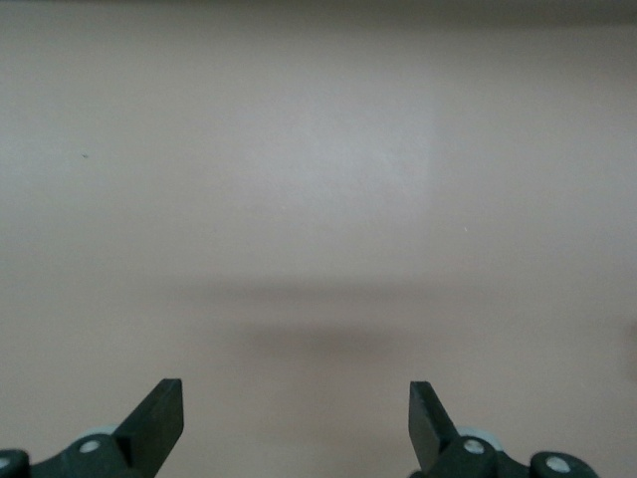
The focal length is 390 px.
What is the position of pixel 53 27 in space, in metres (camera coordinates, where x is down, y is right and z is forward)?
(-0.318, -0.395, 0.564)

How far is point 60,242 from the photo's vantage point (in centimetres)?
59.1

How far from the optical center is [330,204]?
0.58m

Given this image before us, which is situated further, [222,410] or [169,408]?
[222,410]

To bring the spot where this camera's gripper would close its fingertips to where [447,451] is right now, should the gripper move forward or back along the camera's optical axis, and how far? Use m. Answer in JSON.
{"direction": "back", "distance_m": 0.059}

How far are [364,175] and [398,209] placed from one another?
0.234 ft

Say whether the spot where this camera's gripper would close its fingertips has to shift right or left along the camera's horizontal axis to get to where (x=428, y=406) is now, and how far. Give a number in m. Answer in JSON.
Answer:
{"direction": "right", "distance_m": 0.046}

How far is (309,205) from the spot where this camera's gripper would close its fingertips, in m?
0.43

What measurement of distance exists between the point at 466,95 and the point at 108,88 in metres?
0.53

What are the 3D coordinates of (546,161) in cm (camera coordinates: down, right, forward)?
(-12.0, 33.2, 56.4)

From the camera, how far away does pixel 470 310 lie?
58.5 centimetres

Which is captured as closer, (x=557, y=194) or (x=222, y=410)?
(x=557, y=194)

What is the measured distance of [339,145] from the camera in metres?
0.57

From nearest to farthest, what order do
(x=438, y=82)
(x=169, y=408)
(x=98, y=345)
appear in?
1. (x=169, y=408)
2. (x=438, y=82)
3. (x=98, y=345)

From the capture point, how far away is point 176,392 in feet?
0.48

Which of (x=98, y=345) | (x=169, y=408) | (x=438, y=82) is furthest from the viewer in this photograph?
(x=98, y=345)

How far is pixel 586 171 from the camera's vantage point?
0.56m

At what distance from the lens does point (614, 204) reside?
1.861ft

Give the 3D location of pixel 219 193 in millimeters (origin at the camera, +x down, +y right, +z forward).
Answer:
(-75, -153, 580)

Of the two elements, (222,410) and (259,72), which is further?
(222,410)

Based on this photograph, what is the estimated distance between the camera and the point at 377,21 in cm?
55.2

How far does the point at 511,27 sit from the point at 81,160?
66.3 cm

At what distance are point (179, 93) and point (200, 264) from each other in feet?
0.84

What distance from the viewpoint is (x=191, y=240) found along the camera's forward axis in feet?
1.92

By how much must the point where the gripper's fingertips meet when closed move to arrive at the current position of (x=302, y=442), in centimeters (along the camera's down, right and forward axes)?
(25.4, -2.1, 44.4)

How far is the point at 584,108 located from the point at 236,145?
51.2 cm

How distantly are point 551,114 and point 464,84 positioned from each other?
0.14 meters
